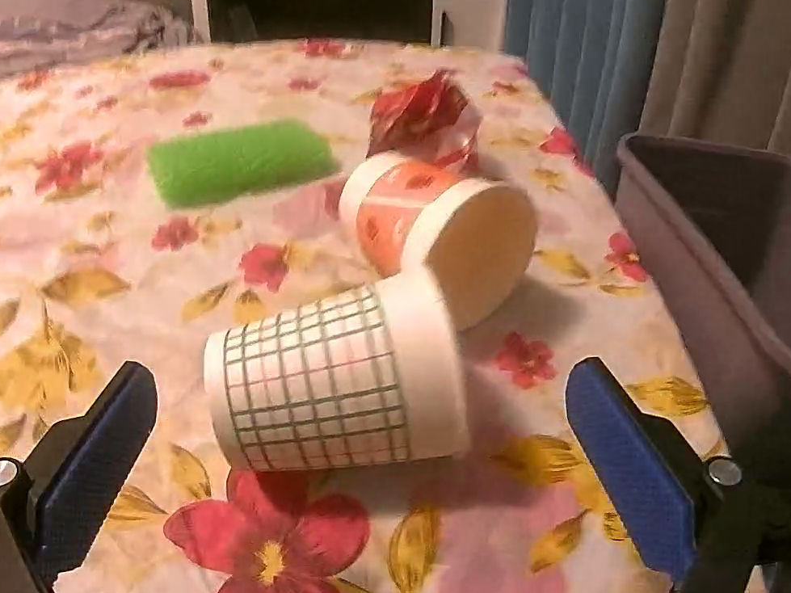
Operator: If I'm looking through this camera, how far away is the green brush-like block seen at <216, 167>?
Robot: 31.1 cm
